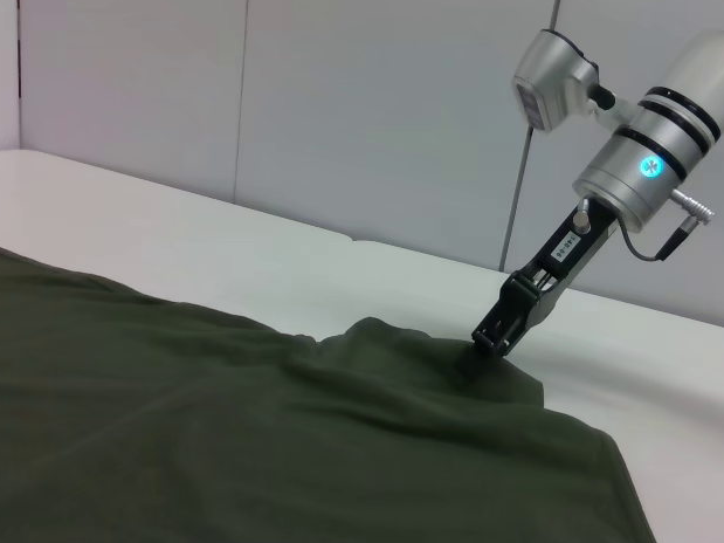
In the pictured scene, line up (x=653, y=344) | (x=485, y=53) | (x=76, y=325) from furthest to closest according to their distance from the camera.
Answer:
(x=485, y=53)
(x=653, y=344)
(x=76, y=325)

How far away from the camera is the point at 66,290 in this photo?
61.4 cm

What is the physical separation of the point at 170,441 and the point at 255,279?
0.30 meters

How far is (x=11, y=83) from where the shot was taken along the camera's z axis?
1074 mm

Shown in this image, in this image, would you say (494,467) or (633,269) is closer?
(494,467)

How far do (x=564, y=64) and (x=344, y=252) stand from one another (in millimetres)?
400

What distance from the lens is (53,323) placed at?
0.55 metres

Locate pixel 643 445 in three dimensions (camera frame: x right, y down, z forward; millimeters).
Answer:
(194, 120, 495)

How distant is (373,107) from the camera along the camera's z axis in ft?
2.86

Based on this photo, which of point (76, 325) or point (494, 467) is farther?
point (76, 325)

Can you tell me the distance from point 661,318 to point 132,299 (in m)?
0.53

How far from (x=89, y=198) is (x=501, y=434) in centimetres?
65.4

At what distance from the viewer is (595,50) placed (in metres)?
0.75

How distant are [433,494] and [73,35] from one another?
0.90 m

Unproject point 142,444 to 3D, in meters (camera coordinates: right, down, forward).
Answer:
(-0.127, 0.100, 0.412)

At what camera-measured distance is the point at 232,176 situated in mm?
983

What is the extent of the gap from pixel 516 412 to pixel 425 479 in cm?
9.3

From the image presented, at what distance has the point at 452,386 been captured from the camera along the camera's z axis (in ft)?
1.73

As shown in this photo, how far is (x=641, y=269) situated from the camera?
0.78m

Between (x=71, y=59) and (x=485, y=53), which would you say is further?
(x=71, y=59)

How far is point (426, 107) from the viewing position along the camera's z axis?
844 mm

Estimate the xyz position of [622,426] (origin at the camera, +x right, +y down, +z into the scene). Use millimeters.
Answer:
(188, 112, 518)

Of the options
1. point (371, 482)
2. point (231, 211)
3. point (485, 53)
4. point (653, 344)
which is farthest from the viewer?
point (231, 211)
